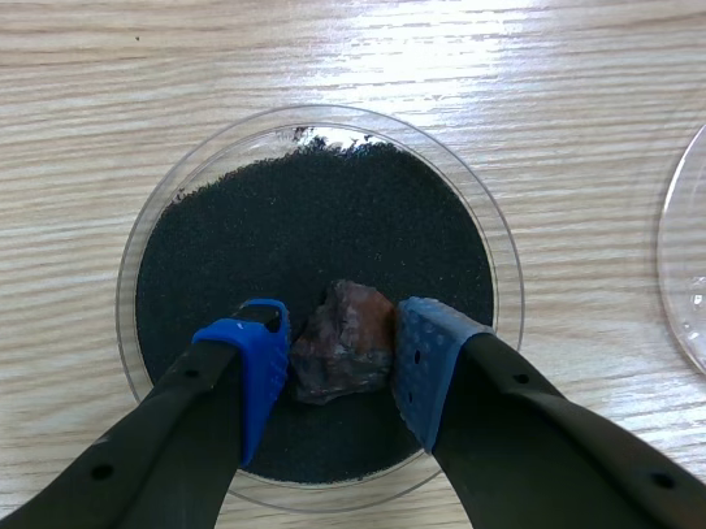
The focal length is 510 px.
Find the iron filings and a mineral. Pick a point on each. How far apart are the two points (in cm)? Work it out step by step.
Iron filings: at (303, 234), depth ≈ 12.2 cm
Mineral: at (341, 358), depth ≈ 13.5 cm
Gap in the image plane ≈ 3.2 cm
Depth gap = 13.5 - 12.2 = 1.3 cm
Straight-line distance = sqrt(gap in the image plane^2 + depth gap^2) = sqrt(3.2^2 + 1.3^2) = 3.5 cm
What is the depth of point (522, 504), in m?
0.092
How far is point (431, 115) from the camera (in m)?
0.124
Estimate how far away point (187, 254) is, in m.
0.122
